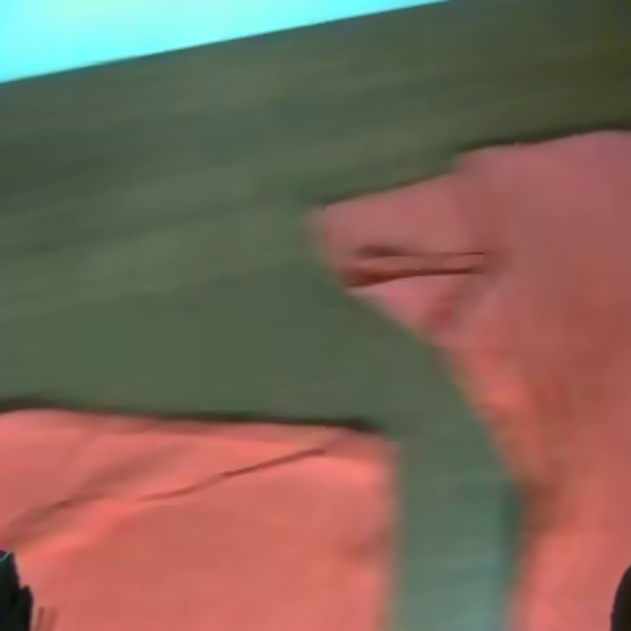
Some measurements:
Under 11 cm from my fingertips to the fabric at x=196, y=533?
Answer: No.
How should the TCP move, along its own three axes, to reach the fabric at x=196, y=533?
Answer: Left by 6.5 cm; down by 15.1 cm; forward by 18.9 cm.
